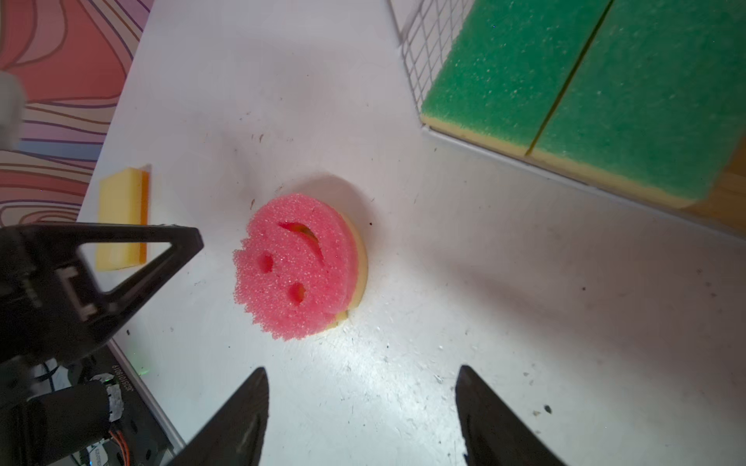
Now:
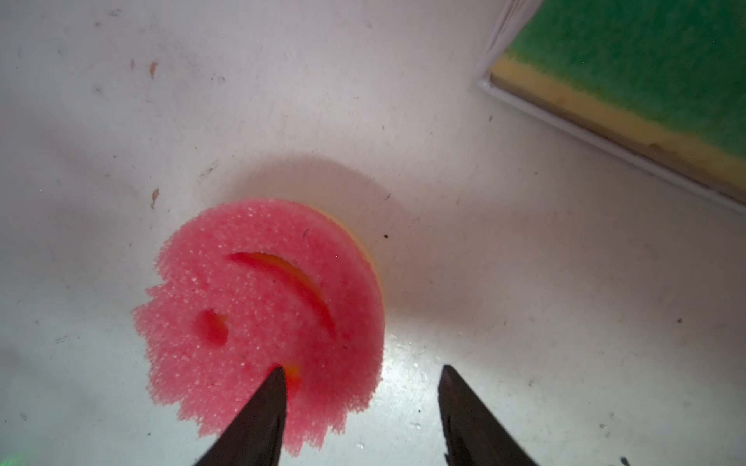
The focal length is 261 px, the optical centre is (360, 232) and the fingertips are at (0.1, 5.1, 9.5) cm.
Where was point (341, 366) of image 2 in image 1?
[325, 283]
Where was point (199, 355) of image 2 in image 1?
[259, 275]
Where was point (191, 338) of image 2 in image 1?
[256, 266]
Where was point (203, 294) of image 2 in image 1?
[264, 242]
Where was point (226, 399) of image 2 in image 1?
[268, 301]
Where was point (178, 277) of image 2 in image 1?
[255, 234]
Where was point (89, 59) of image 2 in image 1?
[234, 135]
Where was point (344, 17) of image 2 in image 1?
[353, 103]
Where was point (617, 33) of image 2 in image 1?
[474, 97]
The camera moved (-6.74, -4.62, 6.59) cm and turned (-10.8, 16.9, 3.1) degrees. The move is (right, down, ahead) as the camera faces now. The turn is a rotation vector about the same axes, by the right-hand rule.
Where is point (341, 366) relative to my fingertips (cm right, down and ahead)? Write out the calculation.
Same point in image 1: (325, 283)
Lens distortion: small
Corrected for the turn = (325, 283) rotated by (10.8, -16.9, -3.1) degrees = (244, 239)
Parallax in y = 239 - 366 = -127 px
Pixels from centre = 239 - 232 = 7 px
Depth = (focal length × move down - pixels from centre × move ahead) / parallax = (261 × (-4.62) - 7 × 6.59) / (-127) = (-1205.82 - 46.13) / (-127) = -1251.95 / (-127) = 9.9 cm
Right of the camera ≈ -0.7 cm
Down from the camera ≈ 4.7 cm
From the fingertips = (right, down, depth) - fingertips = (-0.7, 4.7, 9.9) - (0.1, 5.1, 9.5) = (-0.8, -0.4, 0.4) cm
Would closing now pinch that exact spot? yes
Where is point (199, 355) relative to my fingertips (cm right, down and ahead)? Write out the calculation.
Same point in image 1: (259, 275)
Lens distortion: small
Corrected for the turn = (259, 275) rotated by (10.8, -16.9, -3.1) degrees = (160, 237)
Parallax in y = 237 - 355 = -118 px
Pixels from centre = 237 - 232 = 5 px
Depth = (focal length × move down - pixels from centre × move ahead) / parallax = (261 × (-4.62) - 5 × 6.59) / (-118) = (-1205.82 - 32.95) / (-118) = -1238.77 / (-118) = 10.5 cm
Right of the camera ≈ -6.5 cm
Down from the camera ≈ 4.6 cm
From the fingertips = (right, down, depth) - fingertips = (-6.5, 4.6, 10.5) - (0.1, 5.1, 9.5) = (-6.6, -0.5, 1.0) cm
Would closing now pinch that exact spot? no
